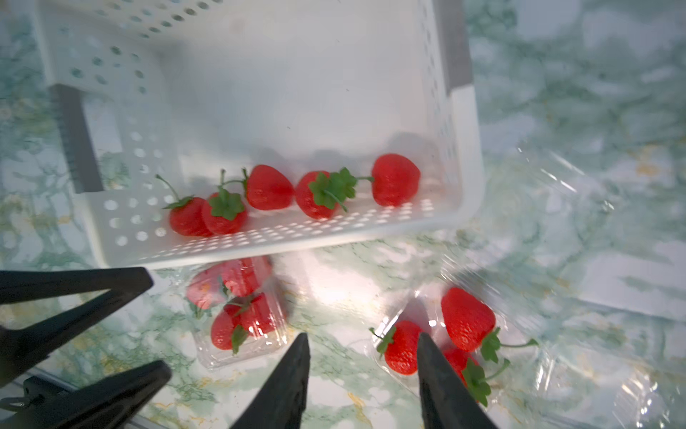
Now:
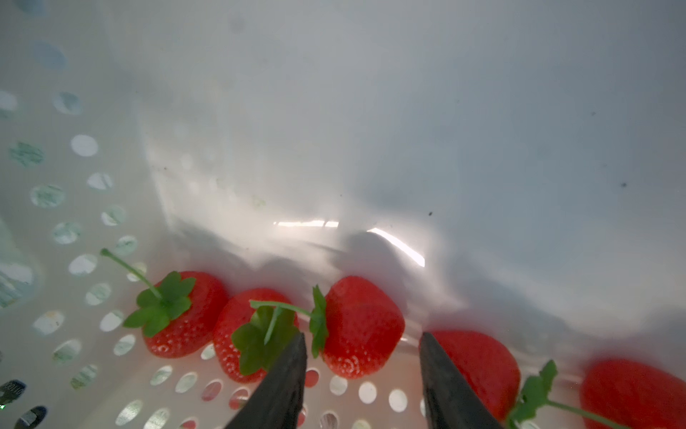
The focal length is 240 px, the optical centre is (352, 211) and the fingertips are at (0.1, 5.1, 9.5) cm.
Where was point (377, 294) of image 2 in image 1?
[272, 170]
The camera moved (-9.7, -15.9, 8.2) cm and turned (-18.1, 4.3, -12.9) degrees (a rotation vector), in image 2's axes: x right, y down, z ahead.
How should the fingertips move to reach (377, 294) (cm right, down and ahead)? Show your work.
Match in image 1: (272, 170)
Lens distortion: small
With the camera's turn undone = (272, 170) rotated by (18.1, -4.3, 12.9) degrees = (262, 59)
Shift in y = 59 − 294 = -235 px
Pixels from centre = 59 − 211 = -152 px
Depth = (focal length × move down − pixels from centre × move ahead) ÷ shift = (240 × (-15.9) − (-152) × 8.2) ÷ (-235) = (-3816 − (-1246.4)) ÷ (-235) = -2569.6 ÷ (-235) = 10.9 cm
Right of the camera ≈ 1.1 cm
Down from the camera ≈ 3.5 cm
From the fingertips = (right, down, depth) − fingertips = (1.1, 3.5, 10.9) − (0.1, 5.1, 9.5) = (1.0, -1.6, 1.4) cm
Between the fingers? no
